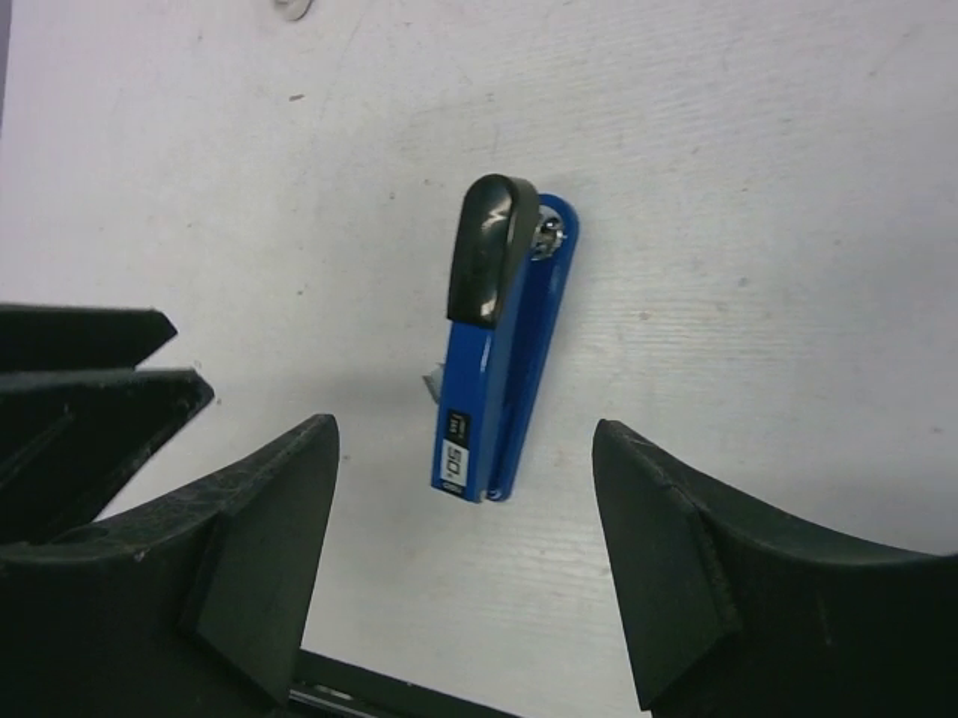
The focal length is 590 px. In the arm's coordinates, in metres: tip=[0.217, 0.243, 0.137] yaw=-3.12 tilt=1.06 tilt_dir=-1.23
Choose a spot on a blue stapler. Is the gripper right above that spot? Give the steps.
Blue stapler: at (517, 235)
Spot straight below the gripper: (615, 426)
Gap right in the picture ≈ -0.025 m
Gap up in the picture ≈ 0.079 m
Picture right, in the arm's axes = (cos(yaw), sin(yaw)) = (cos(-3.12), sin(-3.12)) = (-1.000, -0.022)
Picture up, in the arm's axes = (-sin(yaw), cos(yaw)) = (0.022, -1.000)
Move = gap right × picture right + gap up × picture up = -0.025 × (-1.000, -0.022) + 0.079 × (0.022, -1.000) = (0.027, -0.078) m
Target = tip + move = (0.217, 0.243) + (0.027, -0.078) = (0.244, 0.165) m
Length of the move = √(0.027² + (-0.078)²) = 0.083 m
Lined up (within 0.02 m)? 0.083 ≥ 0.02, so no
